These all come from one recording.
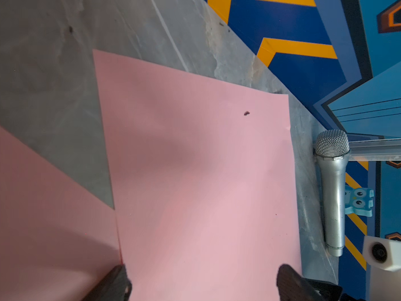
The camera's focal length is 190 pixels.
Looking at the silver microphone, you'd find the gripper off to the left in this shot.
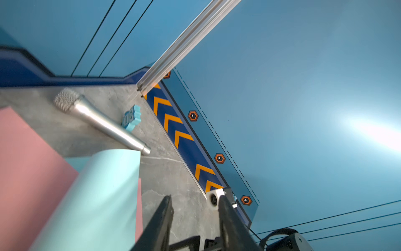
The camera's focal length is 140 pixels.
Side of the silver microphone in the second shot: left.
